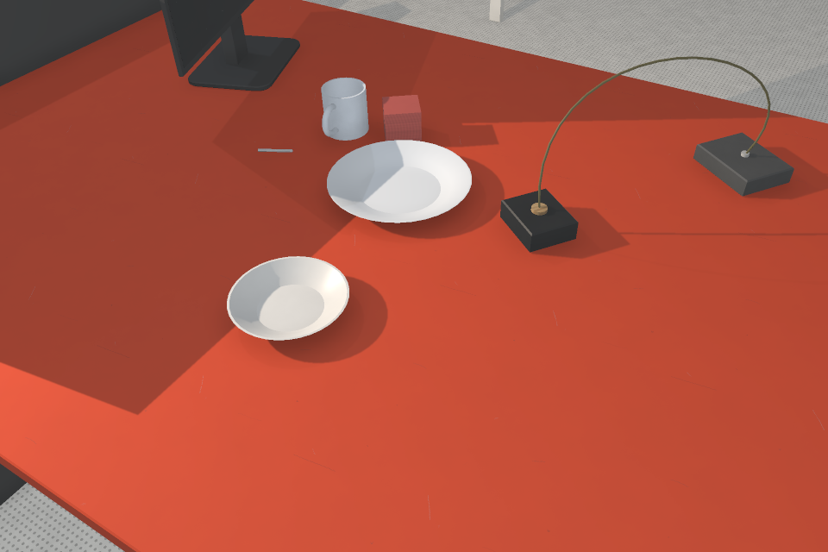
Q1. What is the depth value of the mug? Use meters. Digits only.
A1. 1.23

Q2. How wide is the block from the gripper's point of view? Use meters. Digits only.
A2. 0.06

Q3. the plate seen at [288, 297], width
Use meters. Digits only.
A3. 0.15

Q4. In three-dimensional space, how far apart are the plate seen at [288, 297] and the mug seen at [344, 111]? Use meters. Digits only.
A4. 0.40

Q5. What is the longest measurement of the mug? Use meters. Digits only.
A5. 0.11

